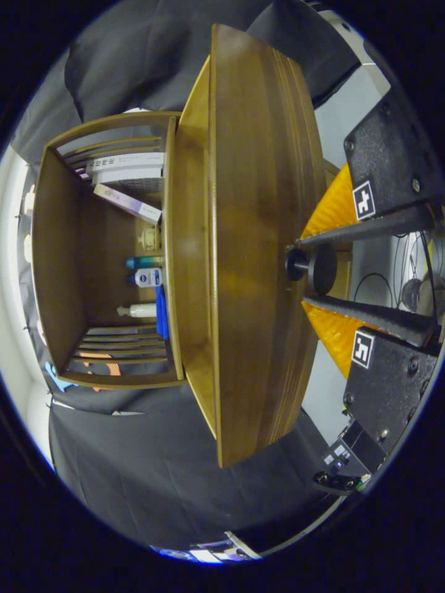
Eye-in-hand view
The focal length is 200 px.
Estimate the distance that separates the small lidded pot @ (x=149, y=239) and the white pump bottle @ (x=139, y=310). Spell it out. Two hundred thirty-eight millimetres.
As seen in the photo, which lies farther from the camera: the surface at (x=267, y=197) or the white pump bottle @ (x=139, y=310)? The white pump bottle @ (x=139, y=310).
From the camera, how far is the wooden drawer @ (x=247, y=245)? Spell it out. One hundred thirty-one millimetres.
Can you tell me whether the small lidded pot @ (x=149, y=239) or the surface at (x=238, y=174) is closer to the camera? The surface at (x=238, y=174).
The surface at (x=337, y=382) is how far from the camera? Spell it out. Six hundred ten millimetres.
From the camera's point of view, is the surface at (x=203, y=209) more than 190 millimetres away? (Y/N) Y.
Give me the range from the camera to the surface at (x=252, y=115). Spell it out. One hundred seven millimetres.
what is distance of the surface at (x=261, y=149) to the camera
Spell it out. One hundred eighteen millimetres.
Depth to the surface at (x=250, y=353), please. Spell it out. One hundred fifty-five millimetres.
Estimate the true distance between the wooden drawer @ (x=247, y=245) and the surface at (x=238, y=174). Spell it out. Fifty millimetres.
